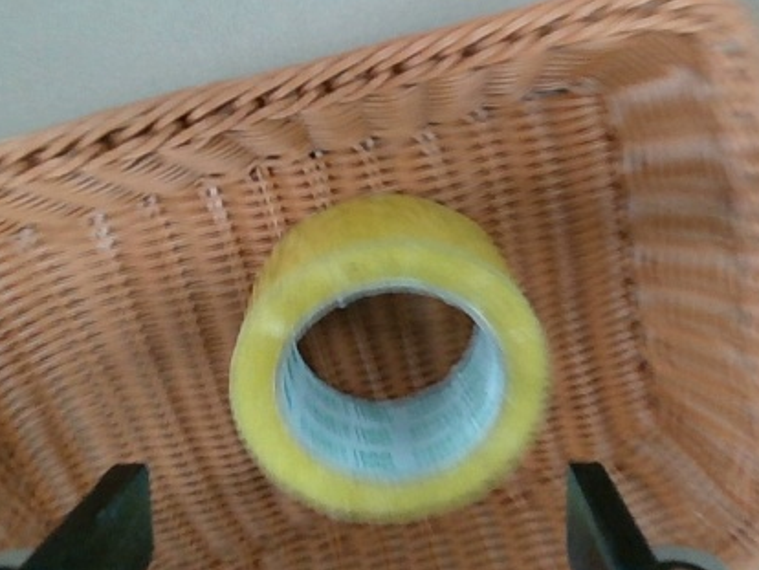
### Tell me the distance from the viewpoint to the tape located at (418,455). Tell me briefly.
Somewhere near 0.27 meters.

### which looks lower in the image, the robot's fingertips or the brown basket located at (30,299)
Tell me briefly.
In the image, the robot's fingertips appear lower than the brown basket located at (30,299).

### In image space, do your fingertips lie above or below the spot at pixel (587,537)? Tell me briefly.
The fingertips appear above the spot at pixel (587,537) in the photo.

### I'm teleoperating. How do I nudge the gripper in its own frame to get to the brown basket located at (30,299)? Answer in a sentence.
I'd say 0.14 meters left, 0.02 meters up and 0.11 meters forward.

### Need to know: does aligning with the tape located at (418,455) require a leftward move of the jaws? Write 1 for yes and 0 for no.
0

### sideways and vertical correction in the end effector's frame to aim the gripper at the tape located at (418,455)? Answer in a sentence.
To center the tape located at (418,455) on the tool axis, the gripper moves 0.02 meters right and 0.04 meters down.

